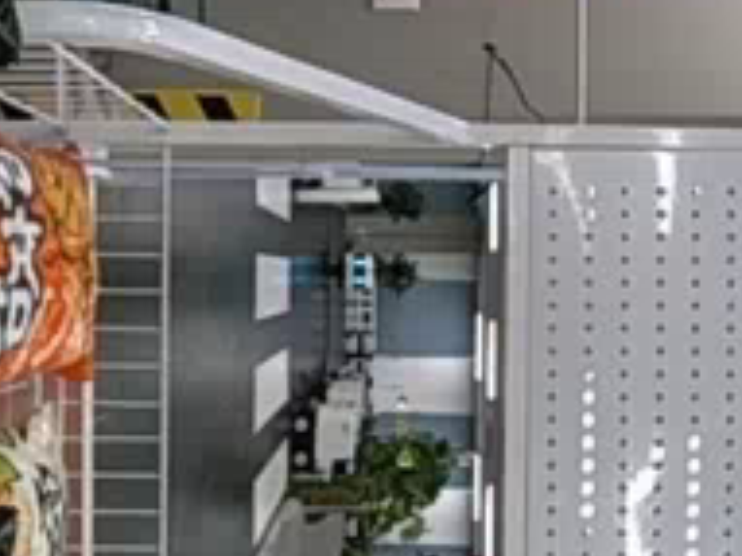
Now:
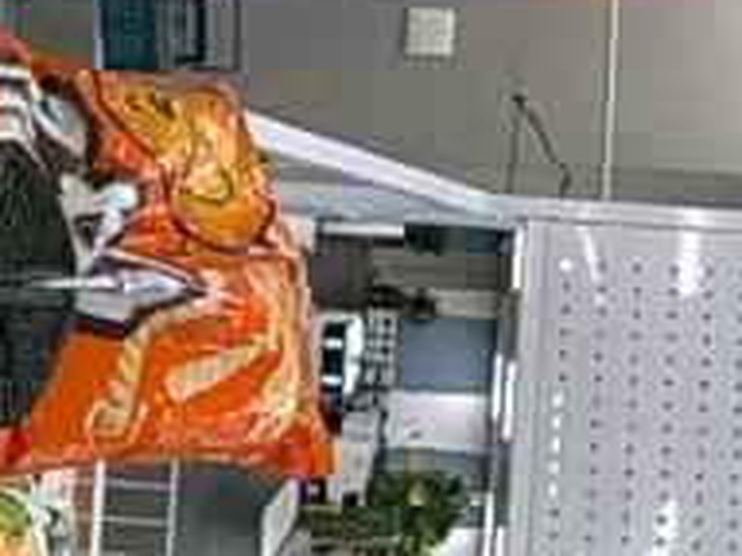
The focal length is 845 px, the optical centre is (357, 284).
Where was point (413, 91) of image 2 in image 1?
[383, 46]
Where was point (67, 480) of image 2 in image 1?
[55, 437]
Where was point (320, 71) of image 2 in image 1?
[287, 32]
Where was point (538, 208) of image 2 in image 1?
[518, 134]
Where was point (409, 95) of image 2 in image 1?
[379, 51]
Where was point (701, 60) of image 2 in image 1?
[670, 2]
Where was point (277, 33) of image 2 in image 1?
out of view
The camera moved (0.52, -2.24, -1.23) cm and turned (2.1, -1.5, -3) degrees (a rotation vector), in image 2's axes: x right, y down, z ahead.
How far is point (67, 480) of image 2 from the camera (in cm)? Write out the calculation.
Match in image 1: (55, 437)
Lens distortion: small
With the camera's turn undone = (55, 437) rotated by (-2.1, 1.5, 3) degrees = (69, 452)
Parallax in y = 452 - 480 = -28 px
Pixels from centre = 452 - 284 = 168 px
Depth = (focal length · move down - pixels from centre · move ahead) / parallax = (845 · (-2.24) - 168 · (-1.23)) / (-28) = (-1892.8 - (-206.64)) / (-28) = -1686.16 / (-28) = 60.2 cm
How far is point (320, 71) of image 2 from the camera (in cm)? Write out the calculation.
Match in image 1: (287, 32)
Lens distortion: small
With the camera's turn undone = (287, 32) rotated by (-2.1, 1.5, 3) degrees = (322, 63)
Parallax in y = 63 - 71 = -8 px, too small to triangulate
Depth by eye ≈ 227.1 cm
